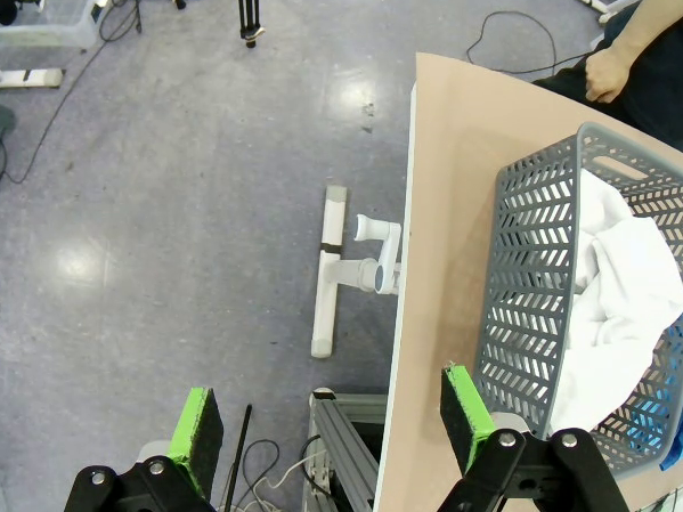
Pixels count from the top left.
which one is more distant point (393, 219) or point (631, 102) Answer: Point (393, 219).
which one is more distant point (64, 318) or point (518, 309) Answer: Point (64, 318).
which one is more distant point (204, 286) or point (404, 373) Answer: Point (204, 286).
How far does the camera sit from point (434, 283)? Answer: 37.6 cm.
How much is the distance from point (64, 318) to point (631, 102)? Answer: 157.3 cm.
